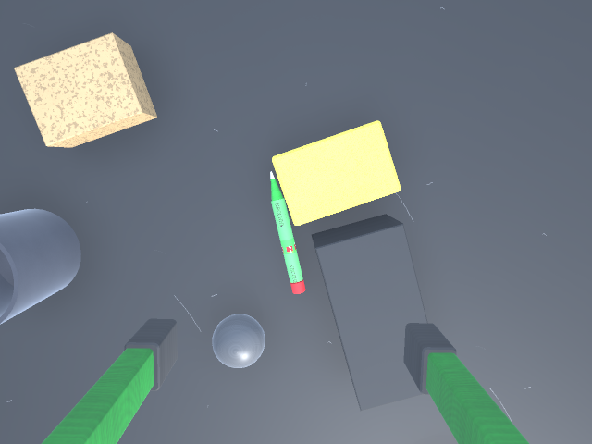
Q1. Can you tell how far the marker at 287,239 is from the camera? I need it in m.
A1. It's 0.368 metres away.

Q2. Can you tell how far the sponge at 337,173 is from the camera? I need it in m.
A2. It's 0.347 metres away.

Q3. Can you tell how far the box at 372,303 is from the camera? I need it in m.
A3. It's 0.326 metres away.

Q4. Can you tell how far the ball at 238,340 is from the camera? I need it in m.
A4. It's 0.348 metres away.

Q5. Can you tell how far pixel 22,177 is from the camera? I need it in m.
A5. It's 0.369 metres away.

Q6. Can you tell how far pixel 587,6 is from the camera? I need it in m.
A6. It's 0.358 metres away.

